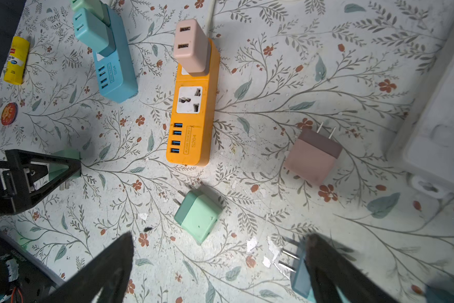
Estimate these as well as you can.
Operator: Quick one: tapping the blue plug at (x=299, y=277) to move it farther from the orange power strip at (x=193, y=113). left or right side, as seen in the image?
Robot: Left.
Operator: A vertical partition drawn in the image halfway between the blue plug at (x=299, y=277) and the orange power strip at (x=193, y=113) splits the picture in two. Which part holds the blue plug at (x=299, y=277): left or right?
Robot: Right.
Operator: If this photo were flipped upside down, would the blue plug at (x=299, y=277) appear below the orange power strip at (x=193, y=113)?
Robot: No.
